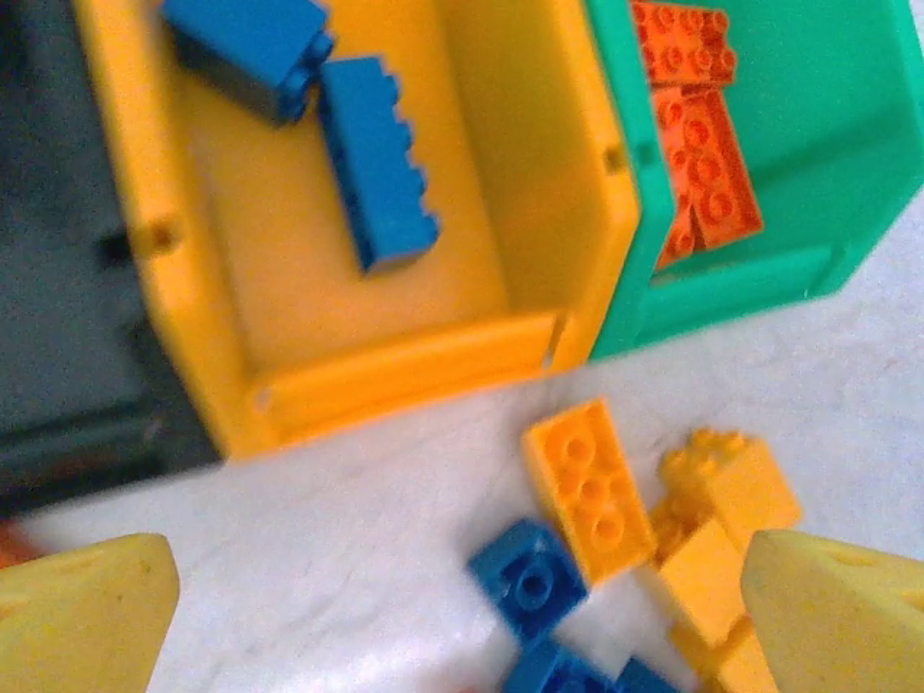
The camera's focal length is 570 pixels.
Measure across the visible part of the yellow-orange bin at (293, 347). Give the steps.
Actual span ≈ 12.1 cm
Opposite edges: (130, 236), (616, 117)
Apparent span = √((616 - 130)² + (236 - 117)²) = 500 px
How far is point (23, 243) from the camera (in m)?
0.179
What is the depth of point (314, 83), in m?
0.188
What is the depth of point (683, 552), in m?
0.207
